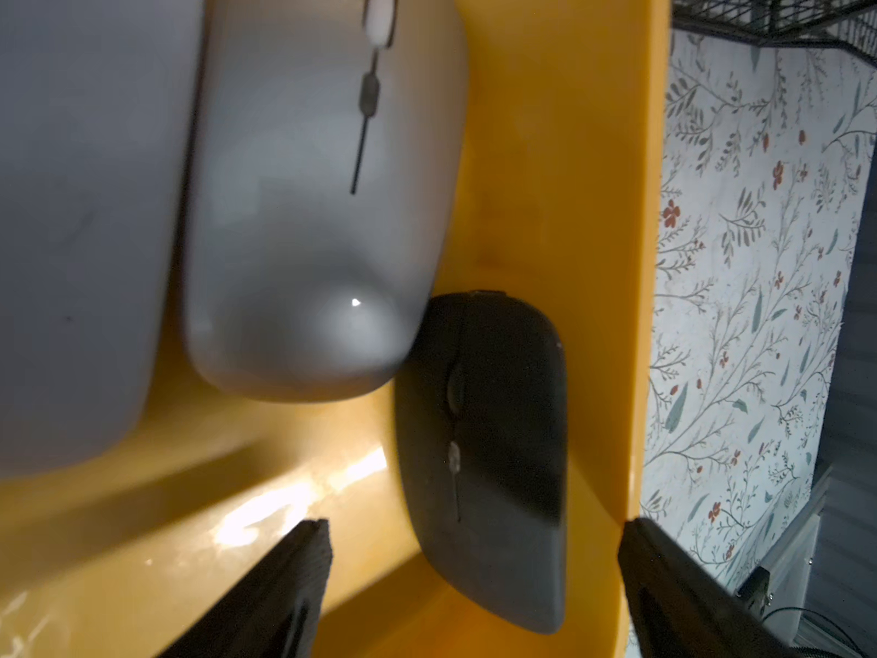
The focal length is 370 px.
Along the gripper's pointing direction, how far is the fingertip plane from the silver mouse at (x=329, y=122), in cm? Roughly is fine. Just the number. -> 2
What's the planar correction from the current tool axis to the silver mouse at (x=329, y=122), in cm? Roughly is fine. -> left 3 and up 9
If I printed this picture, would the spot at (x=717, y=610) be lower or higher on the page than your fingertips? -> lower
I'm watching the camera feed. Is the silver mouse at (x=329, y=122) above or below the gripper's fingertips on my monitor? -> above
